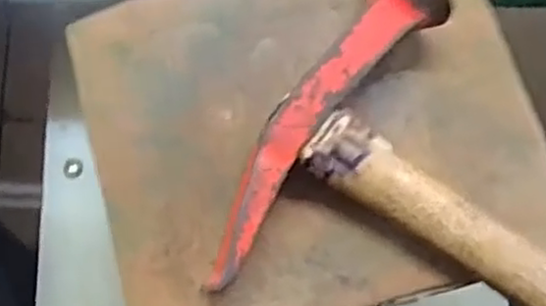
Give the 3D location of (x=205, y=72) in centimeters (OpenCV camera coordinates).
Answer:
(-2.9, -3.5, 30.2)

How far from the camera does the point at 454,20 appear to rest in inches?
12.89

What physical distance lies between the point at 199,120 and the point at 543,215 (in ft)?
0.475

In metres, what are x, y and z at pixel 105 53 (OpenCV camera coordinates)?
(-0.072, -0.043, 0.295)

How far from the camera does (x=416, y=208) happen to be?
0.930ft

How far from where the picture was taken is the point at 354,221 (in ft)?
0.990

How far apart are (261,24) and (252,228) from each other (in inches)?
3.83

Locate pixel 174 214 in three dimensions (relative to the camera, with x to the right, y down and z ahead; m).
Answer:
(-0.040, 0.025, 0.284)

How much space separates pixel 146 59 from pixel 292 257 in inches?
4.01

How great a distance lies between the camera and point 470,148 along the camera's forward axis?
0.311m

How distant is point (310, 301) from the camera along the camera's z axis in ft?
0.939

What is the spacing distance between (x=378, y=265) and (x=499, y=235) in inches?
1.77

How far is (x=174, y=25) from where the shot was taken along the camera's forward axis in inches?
12.13

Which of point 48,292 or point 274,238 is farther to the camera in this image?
point 48,292

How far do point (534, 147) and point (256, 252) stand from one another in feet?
0.418

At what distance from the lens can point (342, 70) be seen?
28.2 centimetres

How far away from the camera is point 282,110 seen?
10.88 inches

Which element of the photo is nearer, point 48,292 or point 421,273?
point 421,273

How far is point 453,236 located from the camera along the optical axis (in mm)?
284

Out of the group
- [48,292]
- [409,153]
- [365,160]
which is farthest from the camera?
[48,292]

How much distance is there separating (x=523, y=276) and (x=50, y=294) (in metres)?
0.267

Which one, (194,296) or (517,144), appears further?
(517,144)

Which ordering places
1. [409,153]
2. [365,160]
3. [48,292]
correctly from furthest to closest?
[48,292] > [409,153] > [365,160]
